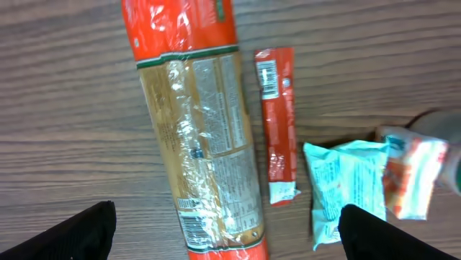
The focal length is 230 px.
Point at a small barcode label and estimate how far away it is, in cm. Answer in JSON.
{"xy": [266, 67], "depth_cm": 20.2}
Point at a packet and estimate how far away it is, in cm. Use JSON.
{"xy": [346, 167], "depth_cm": 21.3}
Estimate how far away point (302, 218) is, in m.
0.26
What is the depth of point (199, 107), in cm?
17.9
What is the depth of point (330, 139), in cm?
23.4
